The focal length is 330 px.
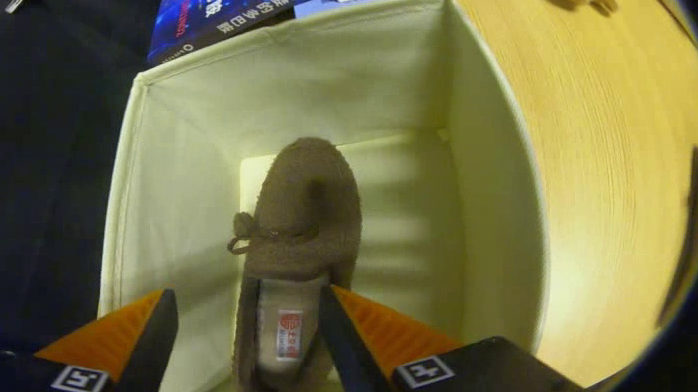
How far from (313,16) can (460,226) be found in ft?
0.648

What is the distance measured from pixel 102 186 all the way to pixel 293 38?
77.4cm

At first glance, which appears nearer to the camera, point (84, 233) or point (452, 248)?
point (452, 248)

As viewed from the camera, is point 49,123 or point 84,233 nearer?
point 49,123

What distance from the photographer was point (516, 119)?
0.111 m

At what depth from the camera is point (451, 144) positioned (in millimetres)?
253

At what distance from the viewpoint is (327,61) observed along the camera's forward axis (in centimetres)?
17.4

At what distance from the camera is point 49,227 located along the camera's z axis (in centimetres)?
53.3

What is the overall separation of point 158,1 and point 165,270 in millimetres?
850

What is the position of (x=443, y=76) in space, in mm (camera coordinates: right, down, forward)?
(65, -82, 191)

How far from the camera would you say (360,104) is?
0.726ft

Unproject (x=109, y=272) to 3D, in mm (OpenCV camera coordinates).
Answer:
(-118, 50, 132)

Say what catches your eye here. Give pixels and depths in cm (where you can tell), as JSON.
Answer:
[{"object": "wooden table", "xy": [599, 121]}, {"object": "brown fuzzy shoe", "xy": [304, 211]}, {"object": "open cream fabric storage box", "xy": [189, 191], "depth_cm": 20.6}]

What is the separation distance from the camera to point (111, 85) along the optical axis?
24.85 inches

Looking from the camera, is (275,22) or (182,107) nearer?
(182,107)

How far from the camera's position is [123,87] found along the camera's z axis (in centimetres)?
66.2

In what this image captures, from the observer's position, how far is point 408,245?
259mm

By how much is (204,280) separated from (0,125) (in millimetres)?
697
